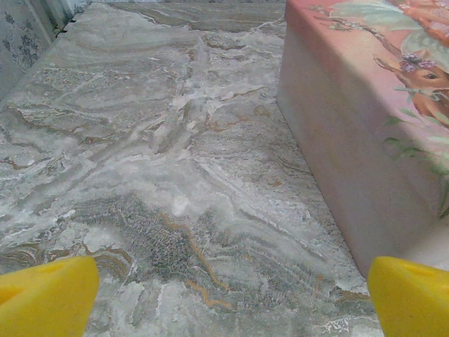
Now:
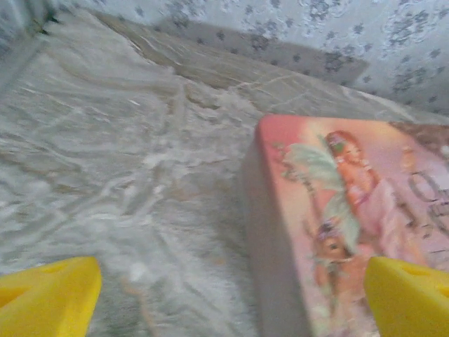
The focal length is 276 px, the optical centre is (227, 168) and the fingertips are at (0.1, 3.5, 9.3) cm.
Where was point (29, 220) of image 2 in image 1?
[59, 172]
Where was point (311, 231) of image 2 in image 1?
[391, 65]
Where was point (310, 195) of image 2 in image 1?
[376, 37]
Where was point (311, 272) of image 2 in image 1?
[408, 102]
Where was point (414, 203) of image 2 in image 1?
out of view
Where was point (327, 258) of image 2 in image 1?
[427, 88]
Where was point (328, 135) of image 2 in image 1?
out of view
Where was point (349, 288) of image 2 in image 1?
out of view
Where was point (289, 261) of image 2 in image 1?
[370, 99]
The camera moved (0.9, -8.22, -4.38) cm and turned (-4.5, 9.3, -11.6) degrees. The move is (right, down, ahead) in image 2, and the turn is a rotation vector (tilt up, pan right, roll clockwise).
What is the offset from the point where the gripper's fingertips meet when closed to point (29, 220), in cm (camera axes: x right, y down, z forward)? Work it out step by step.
Same point in image 1: (59, 172)
Lens distortion: small
Corrected for the turn = (59, 172) rotated by (4.5, -9.3, 11.6) degrees = (-6, 106)
Shift in y = 106 - 220 = -114 px
Pixels from centre = 106 - 168 = -62 px
Depth = (focal length × move down - pixels from centre × move ahead) / shift = (276 × (-8.22) - (-62) × (-4.38)) / (-114) = (-2268.72 - 271.56) / (-114) = -2540.28 / (-114) = 22.3 cm
Right of the camera ≈ -16.2 cm
Down from the camera ≈ 4.2 cm
From the fingertips = (right, down, depth) - fingertips = (-16.2, 4.2, 22.3) - (0.1, 3.5, 9.3) = (-16.3, 0.7, 13.0) cm
If I closed now, would that point be between the fingertips? no
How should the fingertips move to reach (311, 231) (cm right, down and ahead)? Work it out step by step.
Same point in image 1: (391, 65)
Lens distortion: small
Corrected for the turn = (391, 65) rotated by (4.5, -9.3, 11.6) degrees = (357, 79)
Shift in y = 79 - 231 = -152 px
Pixels from centre = 79 - 168 = -89 px
Depth = (focal length × move down - pixels from centre × move ahead) / shift = (276 × (-8.22) - (-89) × (-4.38)) / (-152) = (-2268.72 - 389.82) / (-152) = -2658.54 / (-152) = 17.5 cm
Right of the camera = (x - centre x) × depth / focal length = (311 - 227) × 17.5 / 276 = 5.3 cm
Down from the camera = (y - centre y) × depth / focal length = (231 - 168) × 17.5 / 276 = 4.0 cm
From the fingertips = (right, down, depth) - fingertips = (5.3, 4.0, 17.5) - (0.1, 3.5, 9.3) = (5.2, 0.5, 8.2) cm
If I closed now, would that point be between the fingertips? no
